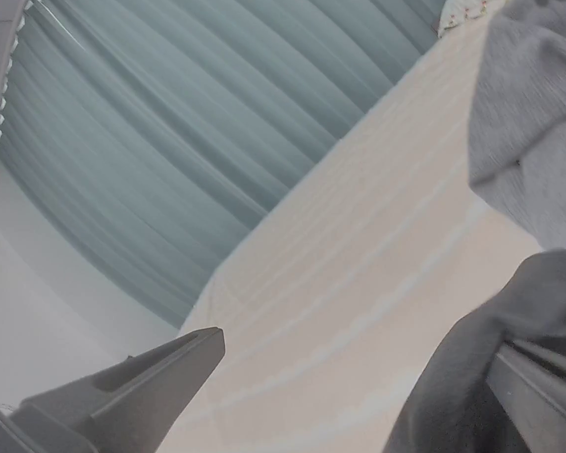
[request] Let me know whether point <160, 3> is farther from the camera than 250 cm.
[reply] no
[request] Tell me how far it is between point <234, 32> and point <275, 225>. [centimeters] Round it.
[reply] 98 cm
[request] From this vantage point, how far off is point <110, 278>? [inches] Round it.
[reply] 84 in
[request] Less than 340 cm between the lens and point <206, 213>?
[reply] yes
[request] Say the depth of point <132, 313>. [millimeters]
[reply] 2142 mm
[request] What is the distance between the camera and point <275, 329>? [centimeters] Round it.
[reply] 37 cm
